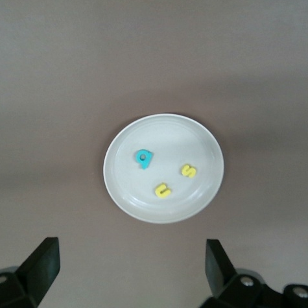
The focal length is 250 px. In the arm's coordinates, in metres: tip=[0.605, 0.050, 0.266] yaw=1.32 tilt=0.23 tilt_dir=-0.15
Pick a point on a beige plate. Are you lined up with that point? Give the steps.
Beige plate: at (202, 142)
Where the gripper would land: (139, 136)
Offset right in the image ≈ 0.103 m
Offset up in the image ≈ -0.011 m
Image right, in the arm's axes = (cos(yaw), sin(yaw)) = (cos(1.32), sin(1.32)) = (0.248, 0.969)
Image up, in the arm's axes = (-sin(yaw), cos(yaw)) = (-0.969, 0.248)
Move = offset right × image right + offset up × image up = 0.103 × (0.248, 0.969) + (-0.011) × (-0.969, 0.248) = (0.036, 0.097) m
Goal = tip + move = (0.605, 0.050) + (0.036, 0.097) = (0.641, 0.147) m
Distance to move = √(0.036² + 0.097²) = 0.103 m
Lined up (within 0.02 m)? 0.103 ≥ 0.02, so no
